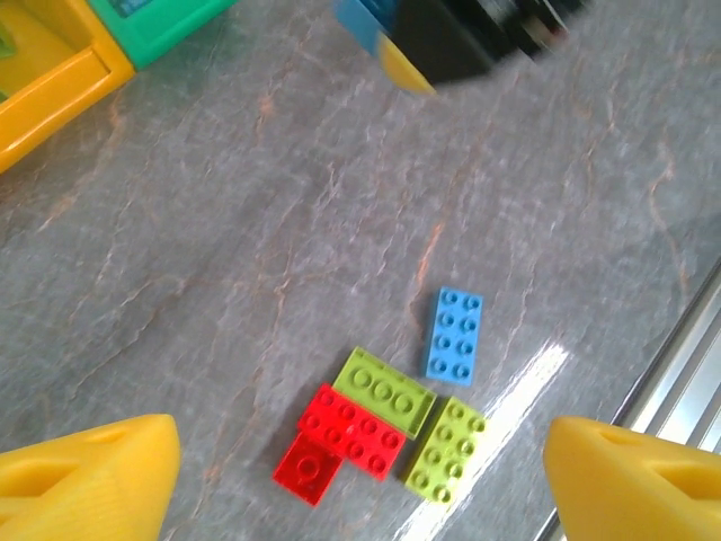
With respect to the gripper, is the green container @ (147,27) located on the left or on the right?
left
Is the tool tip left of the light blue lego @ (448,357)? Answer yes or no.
Yes.
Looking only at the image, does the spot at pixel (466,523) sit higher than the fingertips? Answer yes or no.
No.
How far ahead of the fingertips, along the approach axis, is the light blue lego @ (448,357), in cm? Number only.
17.6
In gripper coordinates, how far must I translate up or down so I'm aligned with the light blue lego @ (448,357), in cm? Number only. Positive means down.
11.1
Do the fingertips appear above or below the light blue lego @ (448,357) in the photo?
Below.
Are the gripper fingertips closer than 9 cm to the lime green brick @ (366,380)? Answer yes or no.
No.
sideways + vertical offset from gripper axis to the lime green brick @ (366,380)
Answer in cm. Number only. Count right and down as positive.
[0.4, 12.3]
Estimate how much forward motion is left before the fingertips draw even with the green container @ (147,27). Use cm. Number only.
28.1
